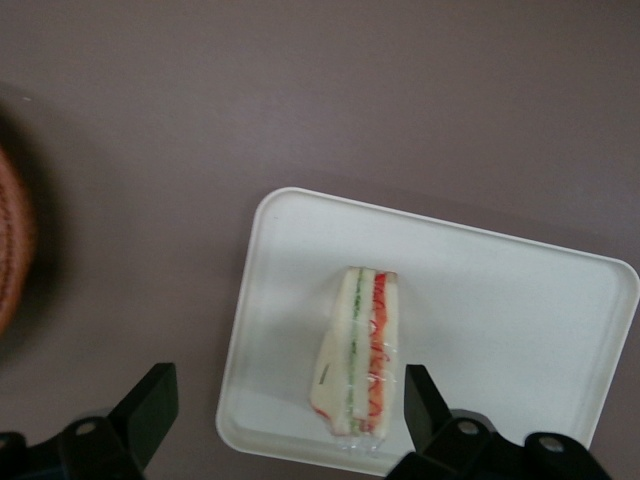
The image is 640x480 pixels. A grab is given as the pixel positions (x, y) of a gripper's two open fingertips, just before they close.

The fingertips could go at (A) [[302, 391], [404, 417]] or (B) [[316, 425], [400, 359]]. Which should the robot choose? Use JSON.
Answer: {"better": "A", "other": "slips"}

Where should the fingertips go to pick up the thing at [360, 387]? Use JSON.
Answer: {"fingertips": [[311, 375], [409, 389]]}

